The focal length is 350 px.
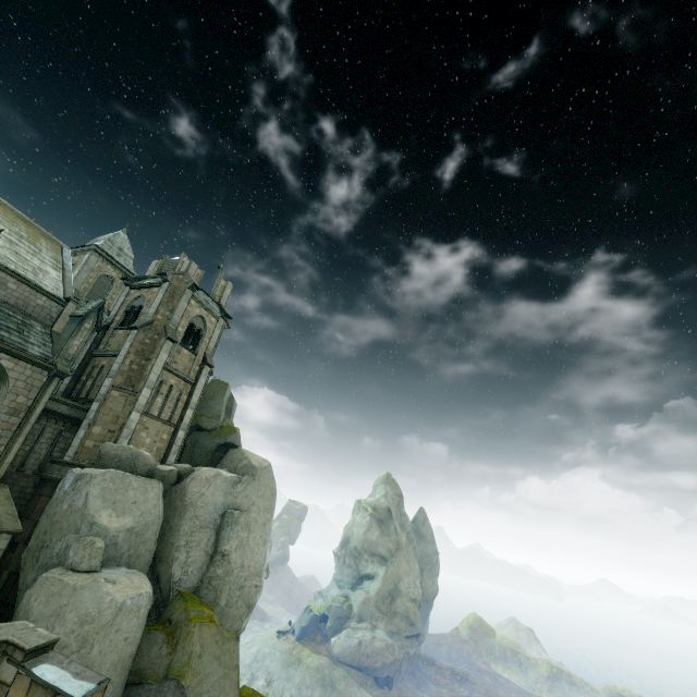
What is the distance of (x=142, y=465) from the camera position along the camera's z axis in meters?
20.4

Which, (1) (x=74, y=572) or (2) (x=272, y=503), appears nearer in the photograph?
(1) (x=74, y=572)

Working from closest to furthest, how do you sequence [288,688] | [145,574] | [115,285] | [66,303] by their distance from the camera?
[145,574]
[66,303]
[115,285]
[288,688]

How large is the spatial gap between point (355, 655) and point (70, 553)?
156ft

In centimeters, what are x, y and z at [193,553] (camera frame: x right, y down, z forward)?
(-913, 1208, 2050)

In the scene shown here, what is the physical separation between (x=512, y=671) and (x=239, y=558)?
231 ft

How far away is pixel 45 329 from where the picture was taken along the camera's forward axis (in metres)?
22.0

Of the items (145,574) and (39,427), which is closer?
(145,574)

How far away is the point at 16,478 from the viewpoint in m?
19.0

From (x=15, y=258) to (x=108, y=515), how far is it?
17521mm

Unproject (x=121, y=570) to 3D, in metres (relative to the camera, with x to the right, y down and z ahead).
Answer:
(-10.96, 10.70, 16.83)

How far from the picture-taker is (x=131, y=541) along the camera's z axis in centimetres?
1778

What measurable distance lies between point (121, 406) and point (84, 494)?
20.4 ft

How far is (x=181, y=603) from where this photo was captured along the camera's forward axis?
18.5 metres

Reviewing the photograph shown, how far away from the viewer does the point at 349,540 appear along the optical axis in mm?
65625

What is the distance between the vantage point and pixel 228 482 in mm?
23562

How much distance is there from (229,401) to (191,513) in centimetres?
1318

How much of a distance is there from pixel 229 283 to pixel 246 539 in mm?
21451

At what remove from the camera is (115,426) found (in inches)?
861

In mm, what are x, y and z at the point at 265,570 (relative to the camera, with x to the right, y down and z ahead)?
(-5947, 15819, 24875)

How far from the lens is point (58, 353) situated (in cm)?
2048

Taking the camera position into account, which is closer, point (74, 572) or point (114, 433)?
point (74, 572)

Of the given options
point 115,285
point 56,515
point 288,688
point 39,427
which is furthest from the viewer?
point 288,688
